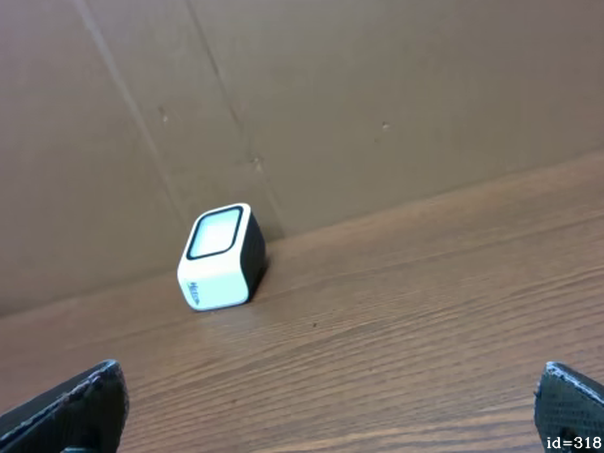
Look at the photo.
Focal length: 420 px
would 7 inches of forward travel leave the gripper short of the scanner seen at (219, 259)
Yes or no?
Yes.

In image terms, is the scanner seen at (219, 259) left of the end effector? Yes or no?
Yes.

